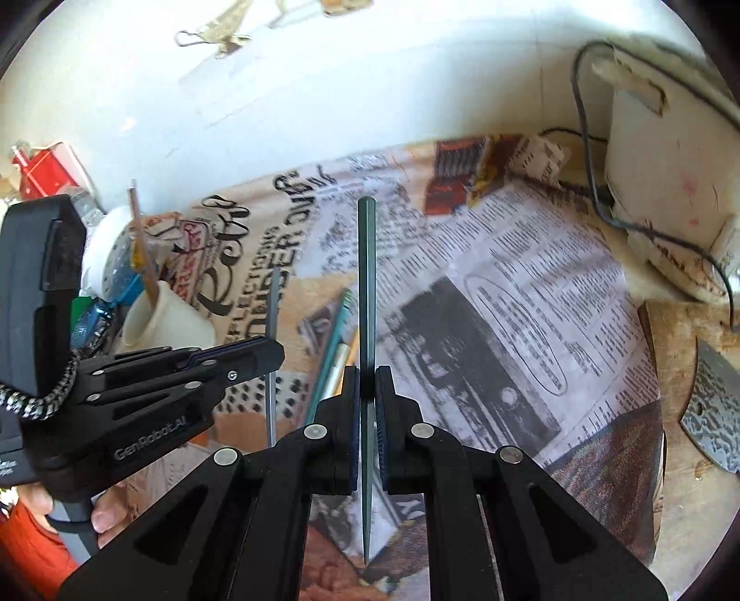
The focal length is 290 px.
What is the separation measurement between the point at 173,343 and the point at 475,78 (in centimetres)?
44.3

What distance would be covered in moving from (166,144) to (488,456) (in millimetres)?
530

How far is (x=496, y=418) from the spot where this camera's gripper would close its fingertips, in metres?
0.119

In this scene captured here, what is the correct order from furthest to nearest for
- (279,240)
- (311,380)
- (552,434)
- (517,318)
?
(279,240)
(311,380)
(517,318)
(552,434)

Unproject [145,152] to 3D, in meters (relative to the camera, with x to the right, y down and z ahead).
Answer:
(-0.373, -0.263, 0.333)

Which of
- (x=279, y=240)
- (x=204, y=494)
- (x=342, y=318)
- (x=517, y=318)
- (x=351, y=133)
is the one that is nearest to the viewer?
(x=204, y=494)

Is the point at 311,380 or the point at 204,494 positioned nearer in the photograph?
the point at 204,494

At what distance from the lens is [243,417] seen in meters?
0.248

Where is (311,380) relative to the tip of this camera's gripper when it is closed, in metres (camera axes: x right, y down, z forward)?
(-0.046, 0.030, 0.118)

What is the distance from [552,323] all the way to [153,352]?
0.960 ft

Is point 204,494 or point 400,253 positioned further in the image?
point 400,253

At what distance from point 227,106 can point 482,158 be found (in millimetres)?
342

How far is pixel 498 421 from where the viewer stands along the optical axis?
178 millimetres

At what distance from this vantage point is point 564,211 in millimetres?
248

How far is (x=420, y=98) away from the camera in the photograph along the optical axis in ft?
0.871

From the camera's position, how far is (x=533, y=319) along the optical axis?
0.675ft

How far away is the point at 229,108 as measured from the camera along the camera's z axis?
0.286m

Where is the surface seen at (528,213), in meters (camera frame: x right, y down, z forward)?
(0.182, -0.100, 0.263)

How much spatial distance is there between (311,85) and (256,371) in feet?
1.054

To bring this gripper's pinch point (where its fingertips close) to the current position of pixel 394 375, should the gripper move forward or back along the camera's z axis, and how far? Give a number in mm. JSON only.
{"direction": "forward", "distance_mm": 94}

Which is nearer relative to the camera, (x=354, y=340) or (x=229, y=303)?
(x=354, y=340)

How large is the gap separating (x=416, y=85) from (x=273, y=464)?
35.9 cm

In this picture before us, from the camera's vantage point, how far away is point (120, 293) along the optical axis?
1.294 ft

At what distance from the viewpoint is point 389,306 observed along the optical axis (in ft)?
0.851

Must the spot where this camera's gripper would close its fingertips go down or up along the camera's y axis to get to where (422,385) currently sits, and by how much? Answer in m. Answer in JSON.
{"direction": "down", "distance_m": 0.026}

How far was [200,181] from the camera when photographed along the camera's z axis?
1.300 feet

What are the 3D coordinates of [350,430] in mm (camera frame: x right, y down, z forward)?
(-3, 37, 79)
